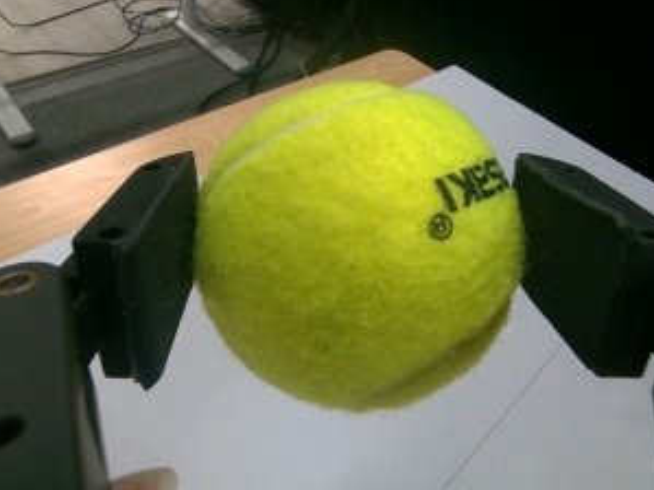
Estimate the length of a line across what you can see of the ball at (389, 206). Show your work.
True size ≈ 6.8 cm
Opposite edges: (221, 333), (482, 138)
Size in the image = sqrt((482 - 221)^2 + (333 - 138)^2) = 326 px
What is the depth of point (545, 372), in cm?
33.2
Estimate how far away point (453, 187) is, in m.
0.088
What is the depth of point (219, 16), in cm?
203.0
